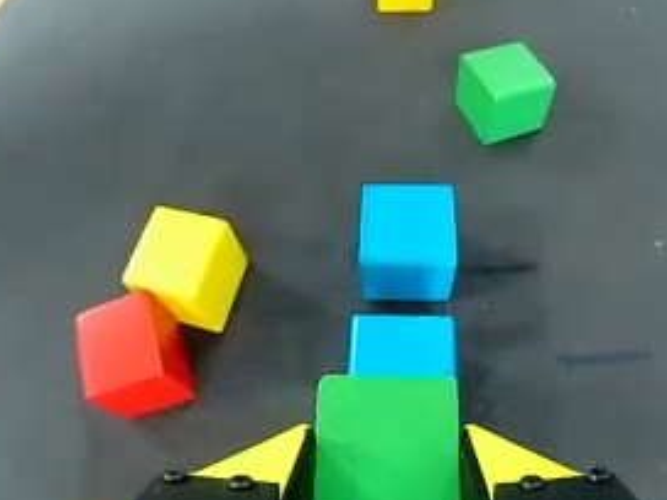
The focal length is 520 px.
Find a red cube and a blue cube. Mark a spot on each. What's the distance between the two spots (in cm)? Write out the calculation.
Red cube: at (136, 373), depth ≈ 14.0 cm
Blue cube: at (408, 219), depth ≈ 16.8 cm
Gap in the image plane ≈ 9.6 cm
Depth gap = 16.8 − 14.0 = 2.8 cm
Distance = √(gap in the image plane² + depth gap²) = √(9.6² + 2.8²) = 10.0 cm
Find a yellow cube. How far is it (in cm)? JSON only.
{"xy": [190, 261], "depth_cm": 15.8}
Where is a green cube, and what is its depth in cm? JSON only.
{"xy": [386, 432], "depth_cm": 10.3}
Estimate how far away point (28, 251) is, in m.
0.194
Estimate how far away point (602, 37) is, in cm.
26.3
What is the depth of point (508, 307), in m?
0.185
